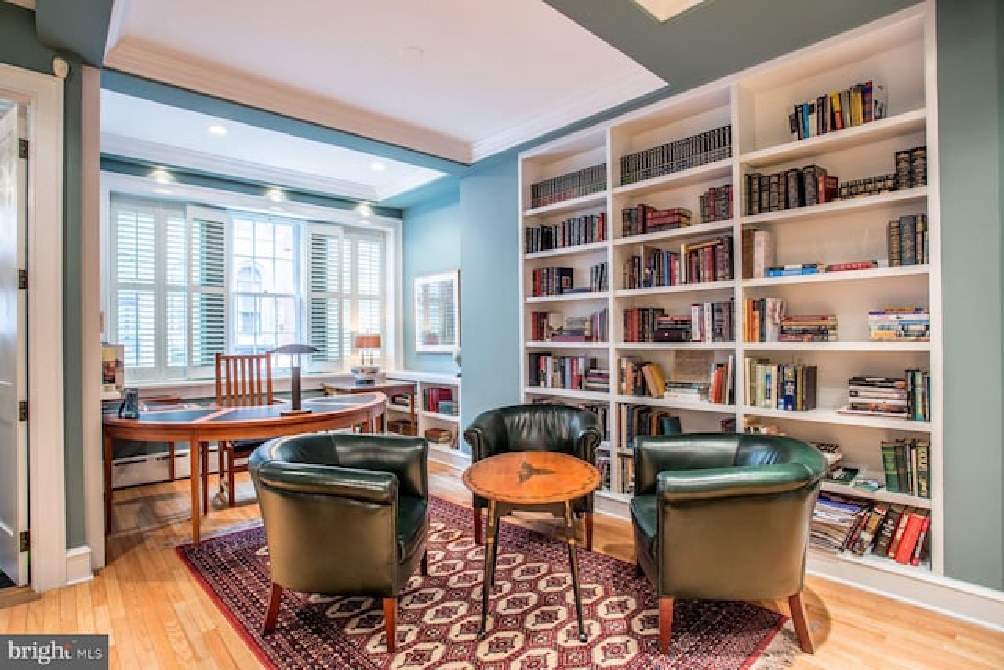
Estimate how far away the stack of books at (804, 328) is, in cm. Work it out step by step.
Endpoints: (780, 328), (837, 328)
Real span: about 31.0 cm
Apparent span = 837 - 780 = 57 px
Focal length: about 510 px
Depth = focal length * real span / apparent span = 510 * 31.0 / 57 = 277.4 cm
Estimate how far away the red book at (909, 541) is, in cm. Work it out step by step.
Endpoints: (917, 513), (900, 564)
Real span: about 25.1 cm
Apparent span = sqrt((917 - 900)^2 + (564 - 513)^2) = 54 px
Depth = focal length * real span / apparent span = 510 * 25.1 / 54 = 237.1 cm
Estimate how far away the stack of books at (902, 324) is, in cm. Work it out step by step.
Endpoints: (867, 324), (930, 324)
Real span: about 29.9 cm
Apparent span = 930 - 867 = 63 px
Depth = focal length * real span / apparent span = 510 * 29.9 / 63 = 242.0 cm
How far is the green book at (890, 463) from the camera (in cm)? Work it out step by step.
Endpoints: (887, 441), (893, 491)
Real span: about 24.4 cm
Apparent span = sqrt((893 - 887)^2 + (491 - 441)^2) = 50 px
Depth = focal length * real span / apparent span = 510 * 24.4 / 50 = 248.9 cm
